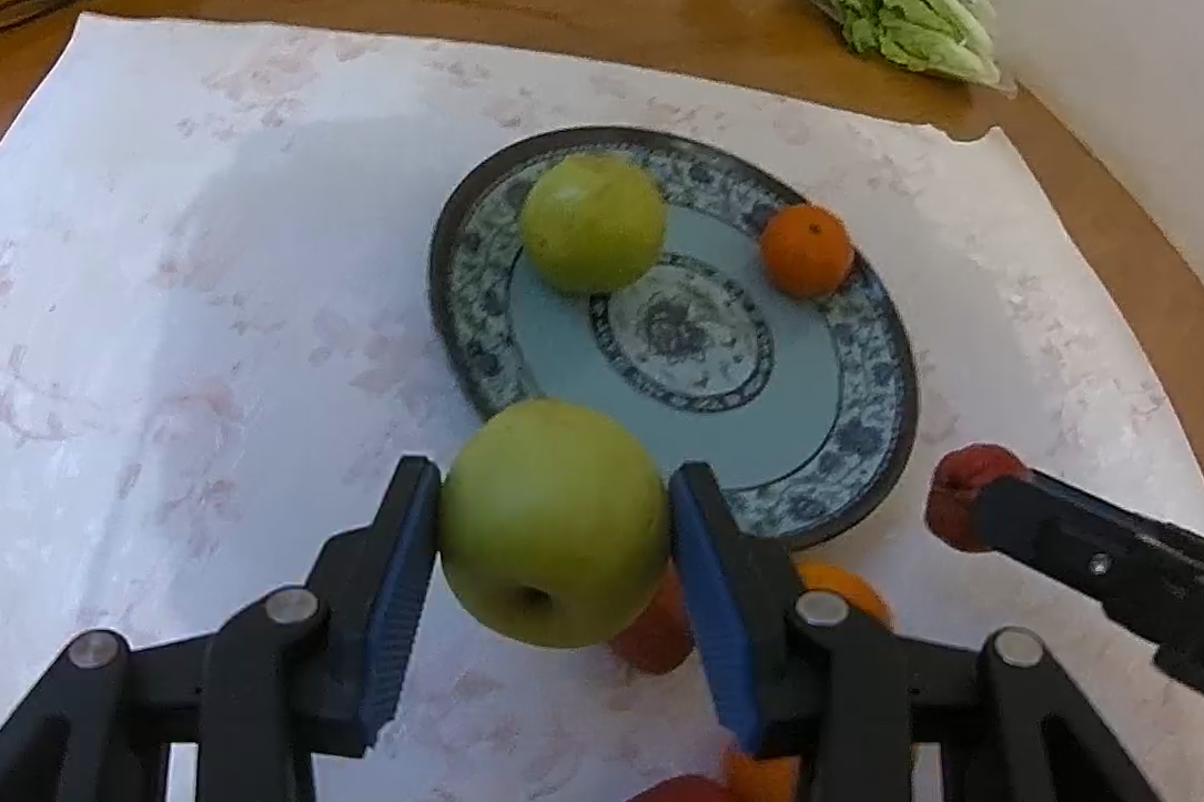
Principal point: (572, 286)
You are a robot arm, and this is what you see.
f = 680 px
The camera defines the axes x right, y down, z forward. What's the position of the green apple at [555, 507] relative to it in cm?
0.1, 3.2, 10.3
